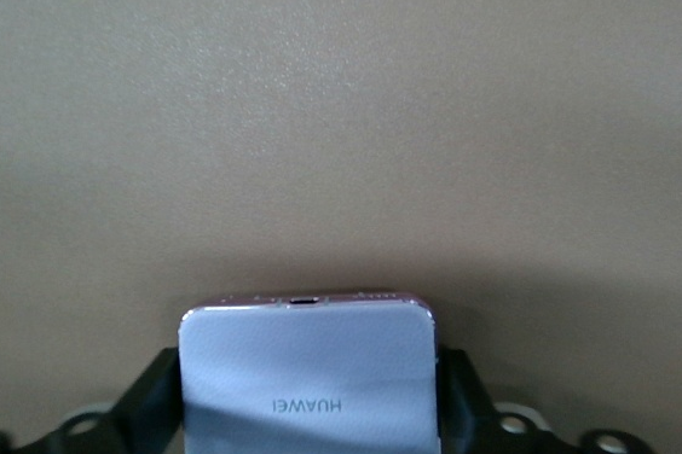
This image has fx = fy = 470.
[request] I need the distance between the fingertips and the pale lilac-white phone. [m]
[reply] approximately 0.037 m
